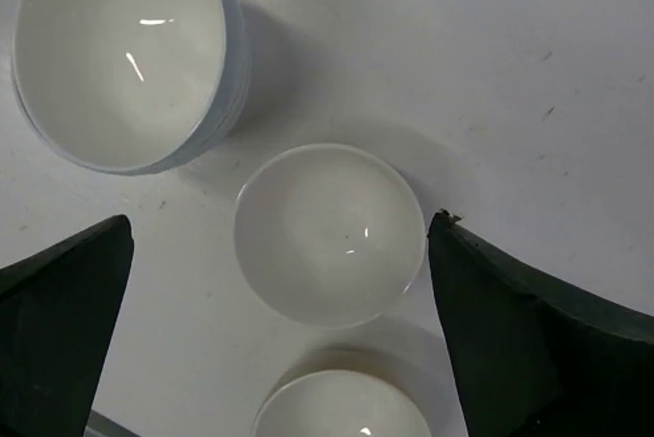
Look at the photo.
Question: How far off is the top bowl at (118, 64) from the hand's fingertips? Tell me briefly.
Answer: It measures 0.200 metres.

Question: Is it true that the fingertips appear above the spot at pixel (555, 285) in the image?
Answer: Yes.

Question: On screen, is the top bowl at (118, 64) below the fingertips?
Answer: No.

